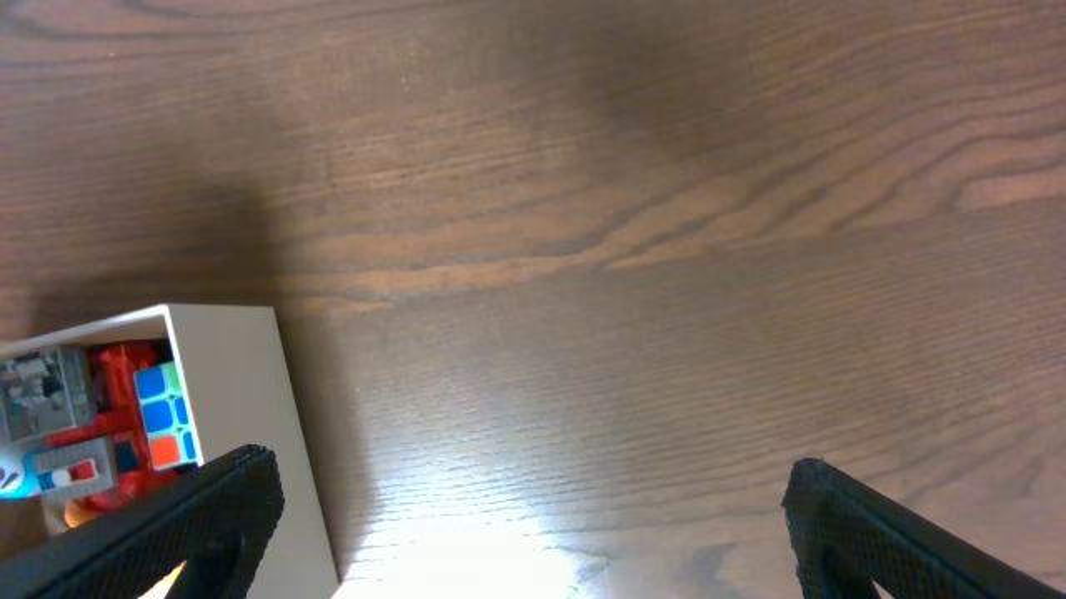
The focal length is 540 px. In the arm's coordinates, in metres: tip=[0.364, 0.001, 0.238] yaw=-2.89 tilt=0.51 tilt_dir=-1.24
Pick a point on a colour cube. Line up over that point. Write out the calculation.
Colour cube: at (160, 398)
Spot straight below the gripper: (547, 385)
Error right in the picture ~ -0.212 m
Error up in the picture ~ -0.004 m
Picture right, in the arm's axes = (cos(yaw), sin(yaw)) = (cos(-2.89), sin(-2.89)) = (-0.969, -0.249)
Picture up, in the arm's axes = (-sin(yaw), cos(yaw)) = (0.249, -0.969)
Move = error right * picture right + error up * picture up = -0.212 * (-0.969, -0.249) + (-0.004) * (0.249, -0.969) = (0.204, 0.057) m
Goal = tip + move = (0.364, 0.001) + (0.204, 0.057) = (0.568, 0.058) m
Distance to move = sqrt(0.204**2 + 0.057**2) = 0.212 m
Lined up before moving (within 0.02 m)? 0.212 >= 0.02, so no
